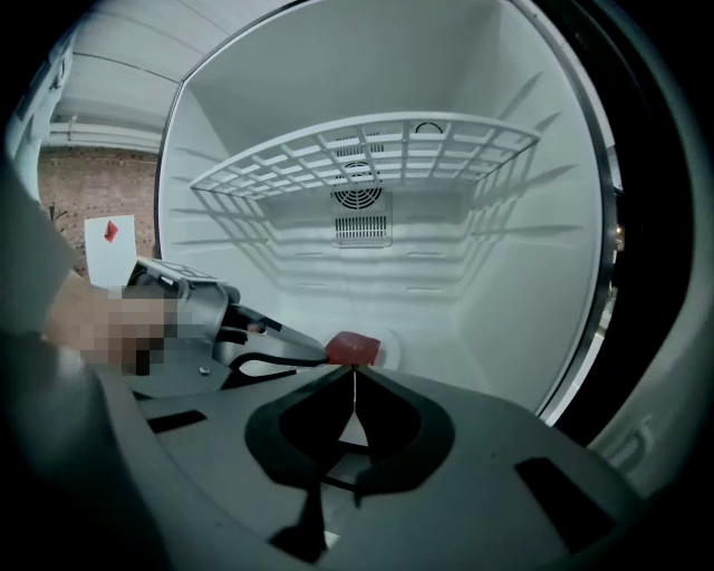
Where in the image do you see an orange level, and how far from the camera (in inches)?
Not visible.

Find which of the point at column 386, row 222 and the fridge located at column 503, row 258 lies farther from the camera.
The point at column 386, row 222.

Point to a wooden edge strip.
Wooden edge strip not found.

Check whether the camera can see a round fan grille.
Yes.

What's the camera's distance to the point at column 301, row 259?
12.3 in.

The point at column 202, row 231 closer than 14 in to the lens?
Yes.

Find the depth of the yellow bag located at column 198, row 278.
Can't see any yellow bag.

